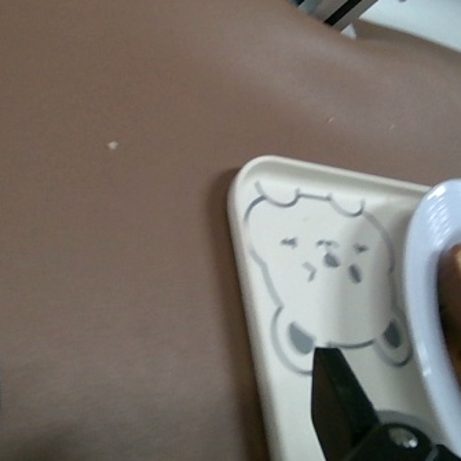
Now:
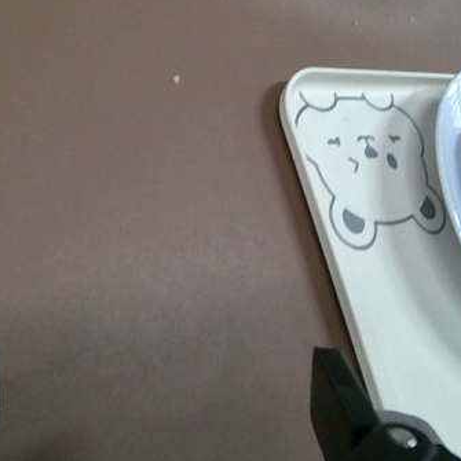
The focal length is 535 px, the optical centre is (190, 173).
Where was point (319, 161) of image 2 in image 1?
[268, 263]
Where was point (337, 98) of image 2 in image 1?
[299, 195]
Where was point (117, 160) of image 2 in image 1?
[16, 225]
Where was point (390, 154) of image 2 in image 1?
[353, 266]
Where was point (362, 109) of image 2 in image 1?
[327, 211]
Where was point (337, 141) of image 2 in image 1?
[293, 242]
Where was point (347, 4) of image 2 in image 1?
[323, 100]
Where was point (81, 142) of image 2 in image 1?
out of view
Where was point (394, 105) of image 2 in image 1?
[364, 212]
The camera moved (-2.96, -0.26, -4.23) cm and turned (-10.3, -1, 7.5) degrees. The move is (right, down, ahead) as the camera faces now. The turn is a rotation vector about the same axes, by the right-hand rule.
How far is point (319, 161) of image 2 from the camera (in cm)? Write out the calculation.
Same point in image 1: (268, 263)
Lens distortion: small
Without the rotation = (268, 263) rotated by (10.3, 1, -7.5) degrees = (281, 155)
Shift in x = 281 - 319 = -38 px
Pixels from centre = 281 - 190 = 91 px
Depth = (focal length × move right - pixels from centre × move ahead) / shift = (535 × (-2.96) - 91 × (-4.23)) / (-38) = (-1583.6 - (-384.93)) / (-38) = -1198.67 / (-38) = 31.5 cm
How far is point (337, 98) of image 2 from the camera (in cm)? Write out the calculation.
Same point in image 1: (299, 195)
Lens distortion: small
Without the rotation = (299, 195) rotated by (10.3, 1, -7.5) degrees = (306, 83)
Shift in x = 306 - 337 = -31 px
Pixels from centre = 306 - 190 = 116 px
Depth = (focal length × move right - pixels from centre × move ahead) / shift = (535 × (-2.96) - 116 × (-4.23)) / (-31) = (-1583.6 - (-490.68)) / (-31) = -1092.92 / (-31) = 35.3 cm
